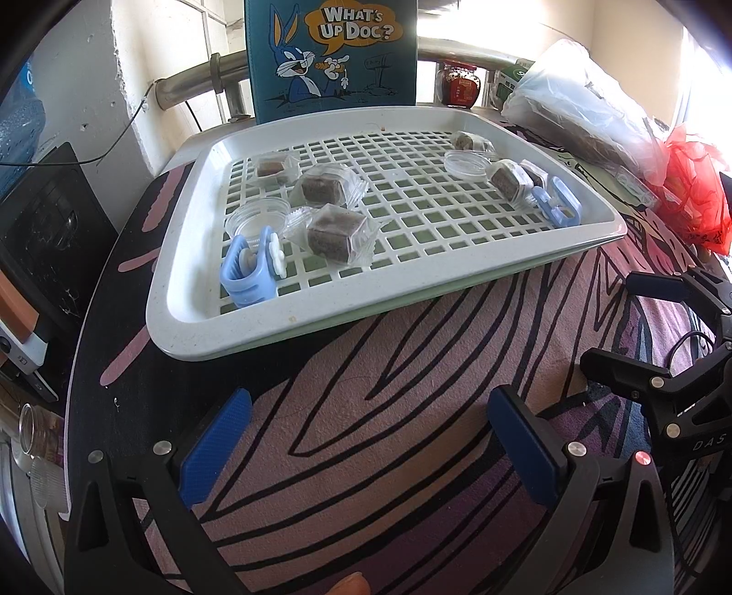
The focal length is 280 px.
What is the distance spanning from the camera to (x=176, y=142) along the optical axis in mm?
369

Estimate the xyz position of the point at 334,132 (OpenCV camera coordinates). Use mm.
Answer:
(-35, -184, 254)

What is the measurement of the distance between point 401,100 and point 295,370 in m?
0.441

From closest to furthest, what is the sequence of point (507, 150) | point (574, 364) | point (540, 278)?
point (574, 364), point (540, 278), point (507, 150)

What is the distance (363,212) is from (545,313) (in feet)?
0.413

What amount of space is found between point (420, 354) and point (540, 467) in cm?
7.4

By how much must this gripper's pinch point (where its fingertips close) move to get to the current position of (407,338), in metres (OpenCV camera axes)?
(0.019, -0.020, 0.000)

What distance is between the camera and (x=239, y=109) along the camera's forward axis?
370mm

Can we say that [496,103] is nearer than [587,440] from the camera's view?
No

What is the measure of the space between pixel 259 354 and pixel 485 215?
0.160 m

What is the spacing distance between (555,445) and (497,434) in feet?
0.105

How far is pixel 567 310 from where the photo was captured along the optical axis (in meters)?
0.139

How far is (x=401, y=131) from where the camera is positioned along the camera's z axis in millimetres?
270

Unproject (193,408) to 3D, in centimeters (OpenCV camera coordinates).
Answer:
(-8.1, 4.7, 10.6)

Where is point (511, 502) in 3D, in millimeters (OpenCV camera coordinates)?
(58, 79, 82)

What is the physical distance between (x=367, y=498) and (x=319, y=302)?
7.6 centimetres

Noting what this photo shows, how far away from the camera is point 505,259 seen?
10.8 centimetres

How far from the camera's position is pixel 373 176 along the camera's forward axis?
20.1 cm

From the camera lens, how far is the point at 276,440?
10.1 centimetres

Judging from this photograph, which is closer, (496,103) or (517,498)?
(517,498)

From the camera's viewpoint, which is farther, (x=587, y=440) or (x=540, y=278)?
(x=540, y=278)

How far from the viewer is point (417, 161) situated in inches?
8.65

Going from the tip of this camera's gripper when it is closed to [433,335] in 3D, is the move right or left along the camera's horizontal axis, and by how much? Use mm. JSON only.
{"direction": "right", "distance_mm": 31}

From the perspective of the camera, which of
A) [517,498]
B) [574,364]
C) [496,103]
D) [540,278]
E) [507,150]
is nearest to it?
[517,498]

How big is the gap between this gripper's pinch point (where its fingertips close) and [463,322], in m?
0.056

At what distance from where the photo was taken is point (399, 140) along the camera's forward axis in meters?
0.250

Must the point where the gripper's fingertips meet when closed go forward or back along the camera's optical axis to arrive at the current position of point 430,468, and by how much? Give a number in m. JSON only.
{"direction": "back", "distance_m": 0.036}
